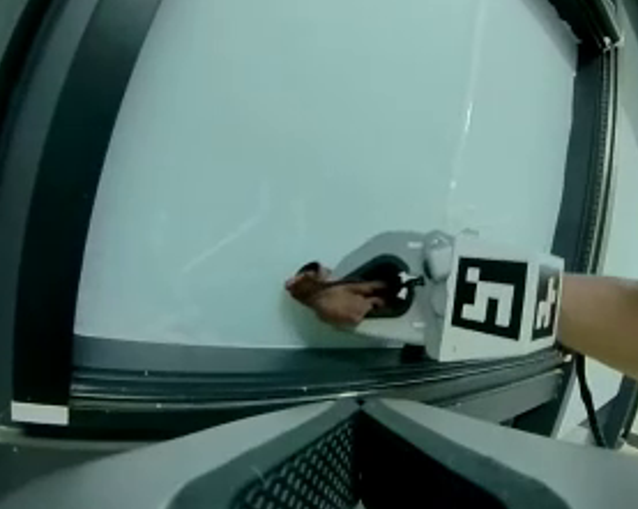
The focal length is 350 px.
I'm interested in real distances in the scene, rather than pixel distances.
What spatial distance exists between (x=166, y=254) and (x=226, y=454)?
233 millimetres

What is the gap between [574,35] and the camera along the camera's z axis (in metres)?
0.61

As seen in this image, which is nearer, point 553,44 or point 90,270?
point 90,270

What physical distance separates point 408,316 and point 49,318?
0.25 meters

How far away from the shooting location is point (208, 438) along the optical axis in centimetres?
8.4

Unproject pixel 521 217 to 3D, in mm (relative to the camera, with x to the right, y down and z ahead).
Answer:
(371, -66, 570)

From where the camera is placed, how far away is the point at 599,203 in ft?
1.98

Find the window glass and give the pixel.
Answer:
(314, 114)

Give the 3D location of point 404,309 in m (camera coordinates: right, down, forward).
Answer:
(0.070, 0.047, 0.281)

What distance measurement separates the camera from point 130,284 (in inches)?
10.59

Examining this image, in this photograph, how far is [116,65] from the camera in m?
0.16

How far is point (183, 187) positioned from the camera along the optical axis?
0.912 feet

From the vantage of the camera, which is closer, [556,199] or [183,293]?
[183,293]

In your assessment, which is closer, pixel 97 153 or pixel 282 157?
pixel 97 153

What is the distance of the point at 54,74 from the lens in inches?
5.98

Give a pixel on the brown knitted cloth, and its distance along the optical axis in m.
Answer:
[323, 293], 0.299 m

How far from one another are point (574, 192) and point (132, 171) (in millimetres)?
803

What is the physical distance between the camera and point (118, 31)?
0.520 feet

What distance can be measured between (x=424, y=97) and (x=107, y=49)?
357 mm
